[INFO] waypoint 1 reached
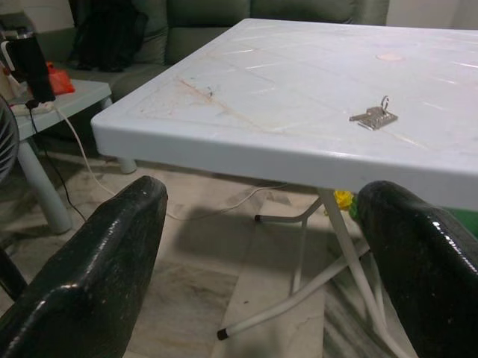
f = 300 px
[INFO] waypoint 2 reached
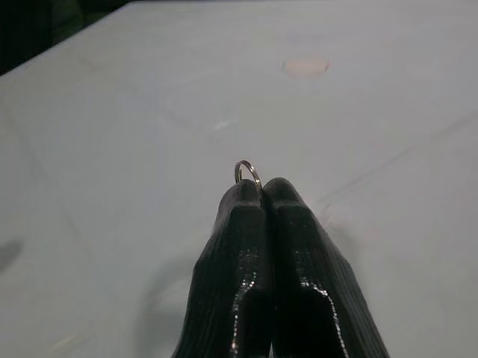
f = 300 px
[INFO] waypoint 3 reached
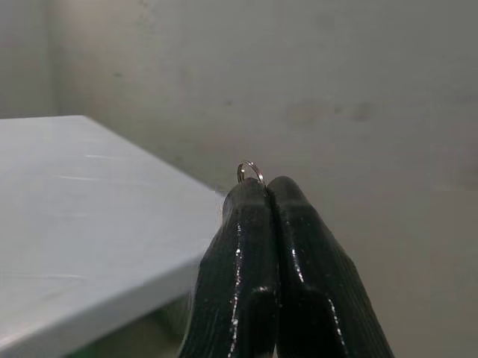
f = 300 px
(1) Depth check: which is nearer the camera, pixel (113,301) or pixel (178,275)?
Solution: Pixel (113,301)
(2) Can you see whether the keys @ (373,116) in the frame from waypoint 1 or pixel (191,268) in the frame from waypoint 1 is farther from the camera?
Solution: Pixel (191,268) in the frame from waypoint 1
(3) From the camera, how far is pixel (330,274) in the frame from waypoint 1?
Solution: Roughly 27.1 inches
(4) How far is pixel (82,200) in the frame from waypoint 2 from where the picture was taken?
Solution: Roughly 7.3 inches
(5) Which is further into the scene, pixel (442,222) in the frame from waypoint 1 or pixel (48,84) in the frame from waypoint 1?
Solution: Pixel (48,84) in the frame from waypoint 1
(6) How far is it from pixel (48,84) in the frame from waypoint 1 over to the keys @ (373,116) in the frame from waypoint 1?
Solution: Roughly 44.7 inches
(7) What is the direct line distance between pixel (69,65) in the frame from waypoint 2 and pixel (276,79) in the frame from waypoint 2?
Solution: Roughly 10.8 inches
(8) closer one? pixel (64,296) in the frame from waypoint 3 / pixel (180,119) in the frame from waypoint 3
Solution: Pixel (64,296) in the frame from waypoint 3
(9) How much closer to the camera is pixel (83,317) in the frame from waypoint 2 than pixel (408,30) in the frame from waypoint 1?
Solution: 25.6 inches
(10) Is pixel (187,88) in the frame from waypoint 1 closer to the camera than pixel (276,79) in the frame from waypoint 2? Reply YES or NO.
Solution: NO
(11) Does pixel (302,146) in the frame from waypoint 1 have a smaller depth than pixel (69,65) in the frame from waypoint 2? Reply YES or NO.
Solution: YES
